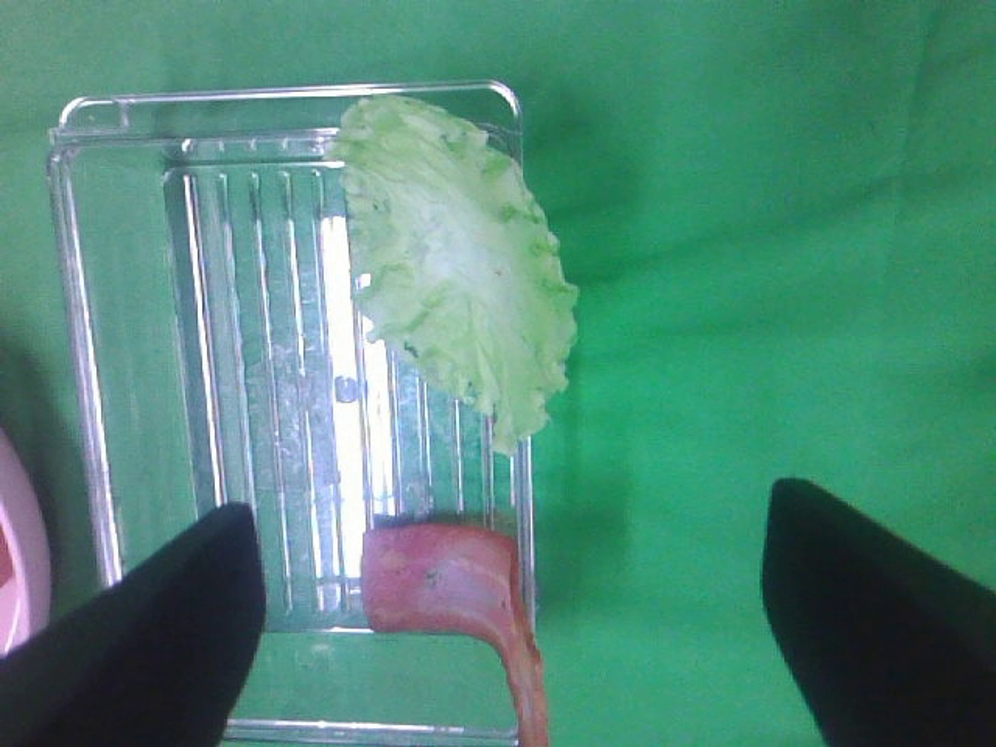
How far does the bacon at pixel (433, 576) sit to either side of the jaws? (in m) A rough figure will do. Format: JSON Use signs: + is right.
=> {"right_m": -0.02}
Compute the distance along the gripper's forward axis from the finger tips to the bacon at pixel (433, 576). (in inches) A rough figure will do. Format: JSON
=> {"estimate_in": 5}
